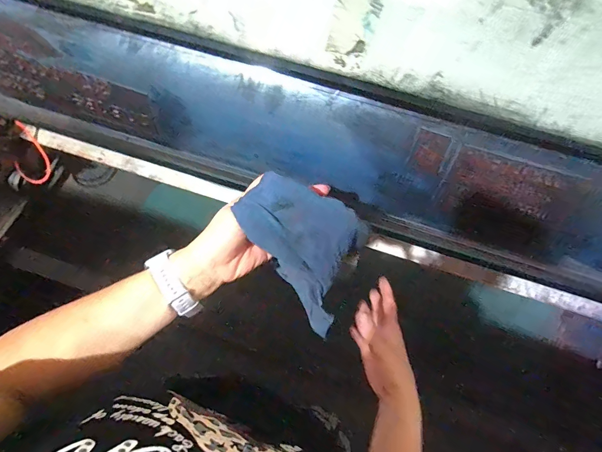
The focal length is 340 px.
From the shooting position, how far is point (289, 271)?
36.1 centimetres

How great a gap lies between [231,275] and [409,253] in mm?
842

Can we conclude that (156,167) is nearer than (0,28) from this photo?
No

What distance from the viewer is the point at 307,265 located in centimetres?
35.4

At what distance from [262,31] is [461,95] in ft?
0.666

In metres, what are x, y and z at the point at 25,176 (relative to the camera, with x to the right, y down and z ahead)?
(-1.061, -0.190, 1.299)

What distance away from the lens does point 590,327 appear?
4.443 ft

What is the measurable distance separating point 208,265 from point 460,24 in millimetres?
311

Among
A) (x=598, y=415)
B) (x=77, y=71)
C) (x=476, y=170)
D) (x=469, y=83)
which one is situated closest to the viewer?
(x=469, y=83)

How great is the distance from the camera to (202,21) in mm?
342

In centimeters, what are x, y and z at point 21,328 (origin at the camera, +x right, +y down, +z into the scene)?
(-26.3, 9.6, 31.8)

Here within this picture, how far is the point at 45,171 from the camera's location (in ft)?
4.327

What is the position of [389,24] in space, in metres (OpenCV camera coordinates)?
(0.076, -0.173, 0.289)

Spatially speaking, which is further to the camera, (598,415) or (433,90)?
(598,415)

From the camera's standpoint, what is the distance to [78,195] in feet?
5.038

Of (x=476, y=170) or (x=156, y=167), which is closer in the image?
(x=476, y=170)

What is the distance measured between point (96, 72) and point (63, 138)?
0.968m

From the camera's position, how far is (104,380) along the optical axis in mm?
326

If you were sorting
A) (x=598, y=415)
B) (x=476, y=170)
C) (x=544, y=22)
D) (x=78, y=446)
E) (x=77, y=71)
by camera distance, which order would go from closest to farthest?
(x=78, y=446)
(x=544, y=22)
(x=476, y=170)
(x=77, y=71)
(x=598, y=415)

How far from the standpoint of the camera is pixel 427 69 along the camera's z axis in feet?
1.021

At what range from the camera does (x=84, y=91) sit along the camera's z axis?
1.608 feet

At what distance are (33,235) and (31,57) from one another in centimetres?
127.2

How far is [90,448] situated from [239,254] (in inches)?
7.77
